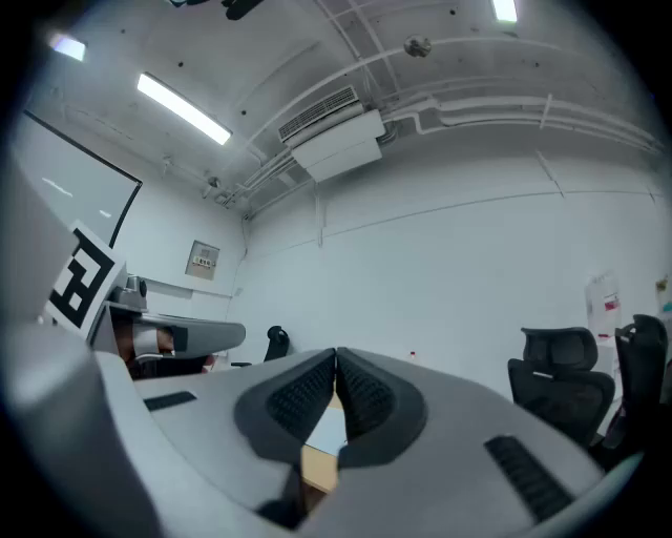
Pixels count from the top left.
Which of these is closer to the viewer: the point at (216, 231) or the point at (389, 169)? -> the point at (389, 169)
Check whether the distance from the camera to the point at (340, 266) exceeds 2.1 meters. -> no
Compute the depth of the point at (379, 238) in camera coordinates. -> 1.44 meters
